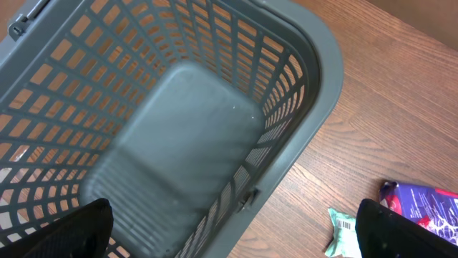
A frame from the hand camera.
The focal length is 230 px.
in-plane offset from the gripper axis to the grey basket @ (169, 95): left 12.5cm and down 7.4cm
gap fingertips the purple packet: 43.9cm
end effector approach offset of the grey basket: 38.6cm
